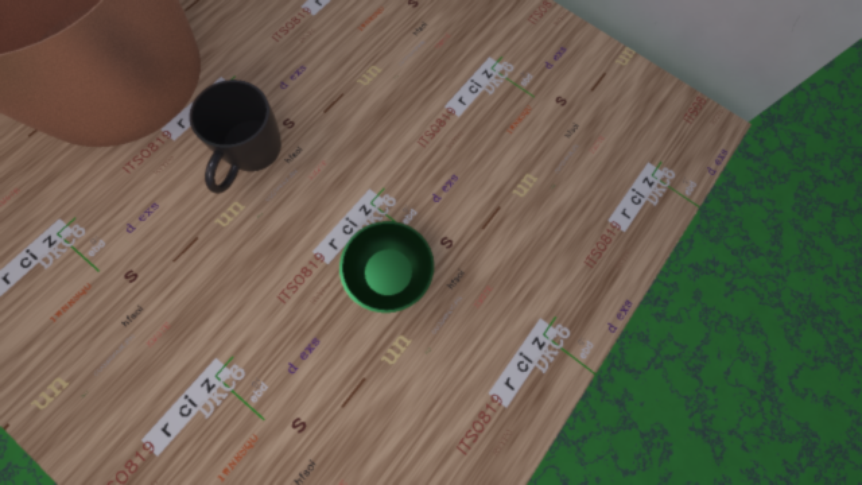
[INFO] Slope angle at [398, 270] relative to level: 0°
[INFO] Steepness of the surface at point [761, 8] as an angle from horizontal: 90°
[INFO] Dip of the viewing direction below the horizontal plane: 73°
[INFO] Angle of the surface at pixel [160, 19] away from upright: 3°
